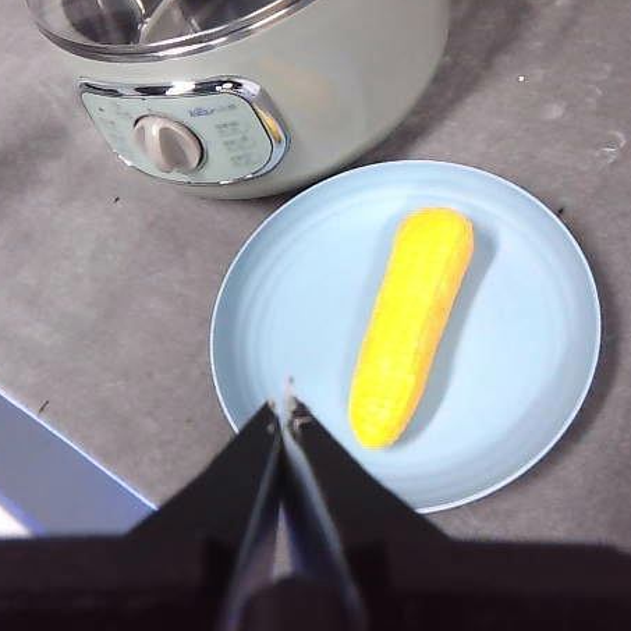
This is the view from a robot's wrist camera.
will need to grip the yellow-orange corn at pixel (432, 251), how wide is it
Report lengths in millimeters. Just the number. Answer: 36
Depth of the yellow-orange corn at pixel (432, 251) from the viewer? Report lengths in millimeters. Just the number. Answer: 320
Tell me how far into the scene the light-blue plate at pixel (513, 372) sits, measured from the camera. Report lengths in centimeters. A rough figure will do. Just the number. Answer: 32
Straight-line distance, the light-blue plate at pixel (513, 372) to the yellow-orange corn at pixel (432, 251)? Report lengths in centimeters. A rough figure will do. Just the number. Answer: 7
